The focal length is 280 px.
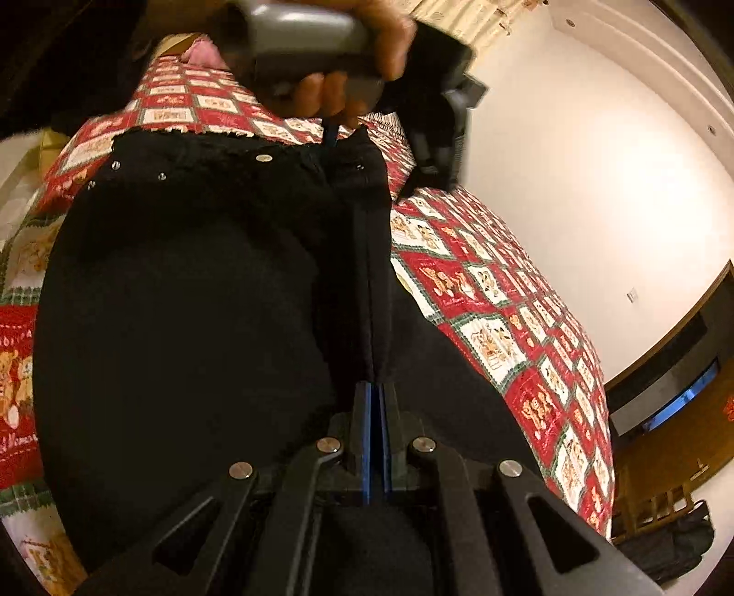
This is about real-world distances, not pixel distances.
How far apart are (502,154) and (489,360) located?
1.625m

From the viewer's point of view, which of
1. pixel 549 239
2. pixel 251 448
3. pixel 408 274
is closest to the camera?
pixel 251 448

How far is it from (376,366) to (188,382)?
0.093 m

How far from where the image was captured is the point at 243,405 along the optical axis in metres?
0.115

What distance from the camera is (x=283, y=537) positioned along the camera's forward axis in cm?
4.5

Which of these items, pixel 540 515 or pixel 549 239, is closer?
pixel 540 515

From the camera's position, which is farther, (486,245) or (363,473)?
(486,245)

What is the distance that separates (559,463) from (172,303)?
38.4 cm

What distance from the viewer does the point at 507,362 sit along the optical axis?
11.74 inches

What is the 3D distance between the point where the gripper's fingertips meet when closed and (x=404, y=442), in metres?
0.045

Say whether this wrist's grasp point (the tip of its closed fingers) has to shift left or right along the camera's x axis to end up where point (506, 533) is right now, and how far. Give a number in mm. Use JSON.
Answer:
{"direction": "right", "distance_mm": 33}

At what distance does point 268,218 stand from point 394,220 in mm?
200

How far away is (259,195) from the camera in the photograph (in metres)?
0.199

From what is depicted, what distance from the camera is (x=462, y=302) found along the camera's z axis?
12.56 inches

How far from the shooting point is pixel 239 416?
11.1cm

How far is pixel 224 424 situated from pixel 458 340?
0.220 metres

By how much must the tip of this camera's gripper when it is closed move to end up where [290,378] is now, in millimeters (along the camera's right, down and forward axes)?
(-41, -5, 6)

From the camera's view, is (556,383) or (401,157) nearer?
(556,383)

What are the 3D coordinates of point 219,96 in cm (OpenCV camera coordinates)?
(-27.3, -39.4, 33.7)

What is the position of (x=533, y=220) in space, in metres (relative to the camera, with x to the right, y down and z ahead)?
(0.977, -0.559, 1.414)

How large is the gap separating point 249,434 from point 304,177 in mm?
205

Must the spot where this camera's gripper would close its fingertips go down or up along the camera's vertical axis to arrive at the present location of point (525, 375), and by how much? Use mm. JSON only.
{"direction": "down", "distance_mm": 40}

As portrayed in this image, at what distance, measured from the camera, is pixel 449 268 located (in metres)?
0.362

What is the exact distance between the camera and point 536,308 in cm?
53.0

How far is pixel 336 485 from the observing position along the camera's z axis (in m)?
0.068

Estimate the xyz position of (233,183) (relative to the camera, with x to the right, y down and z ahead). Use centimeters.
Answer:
(-11.3, -10.8, 19.5)

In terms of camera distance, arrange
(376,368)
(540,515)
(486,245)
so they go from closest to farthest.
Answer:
(540,515)
(376,368)
(486,245)
